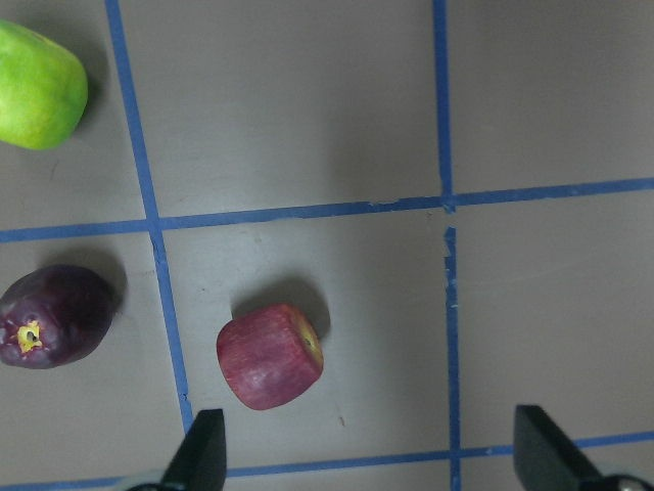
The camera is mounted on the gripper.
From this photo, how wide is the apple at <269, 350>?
0.080 m
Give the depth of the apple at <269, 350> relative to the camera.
0.344 m
